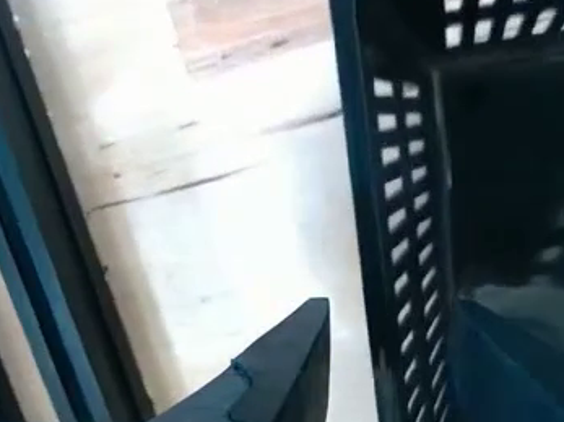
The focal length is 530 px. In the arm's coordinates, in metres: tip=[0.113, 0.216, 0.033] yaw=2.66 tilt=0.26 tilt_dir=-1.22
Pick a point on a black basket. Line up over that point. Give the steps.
Black basket: pixel (516, 43)
Spot straight below the gripper: (400, 325)
Offset right in the picture ≈ 0.025 m
Offset up in the picture ≈ 0.063 m
Picture right, in the arm's axes = (cos(yaw), sin(yaw)) = (cos(2.66), sin(2.66)) = (-0.886, 0.463)
Picture up, in the arm's axes = (-sin(yaw), cos(yaw)) = (-0.463, -0.886)
Move = offset right × picture right + offset up × picture up = 0.025 × (-0.886, 0.463) + 0.063 × (-0.463, -0.886) = (-0.051, -0.044) m
New position = tip + move = (0.113, 0.216) + (-0.051, -0.044) = (0.062, 0.172) m
Length of the move = √((-0.051)² + (-0.044)²) = 0.067 m
Already lined up (within 0.02 m)? 0.067 ≥ 0.02, so no
